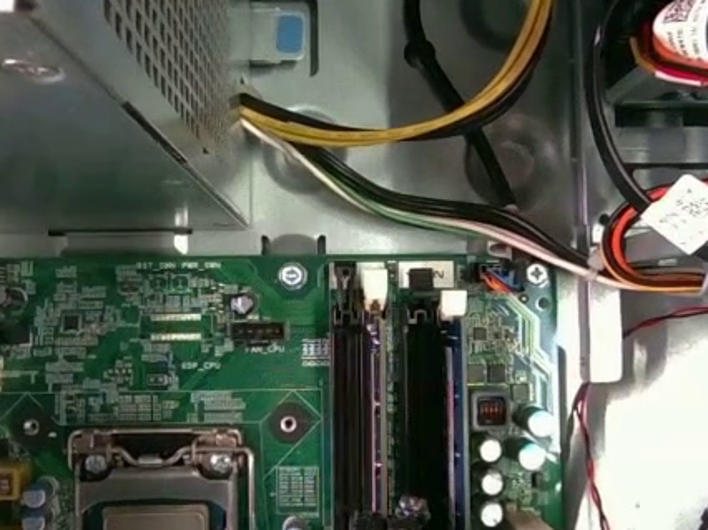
Estimate how far the point at (526,218) lies from the point at (54,329) in the physical scene. Answer in millimeters. Roughly is fine. Format: JSON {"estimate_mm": 147}
I need to know if the point at (550,504) is closer than 100 millimeters to the camera. Format: JSON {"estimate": false}
What's the z-distance of the point at (120,90) from the camera? Answer in millimeters. Roughly is fine. Format: JSON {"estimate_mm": 79}
From this vantage point, how far off is the point at (526,218)? Answer in millimeters. Roughly is fine. Format: JSON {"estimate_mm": 208}
How far from the camera would you say the point at (692,316) is? Answer in millimeters. Roughly is fine. Format: JSON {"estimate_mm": 213}
is the point at (39,22) closer than 40 millimeters to the camera
Format: JSON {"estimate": false}
what depth is the point at (422,492) at
Answer in millimeters. Roughly is fine. Format: JSON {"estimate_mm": 181}
What's the depth of the point at (54,329) in this frame? Answer in millimeters. Roughly is fine. Format: JSON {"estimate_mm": 191}
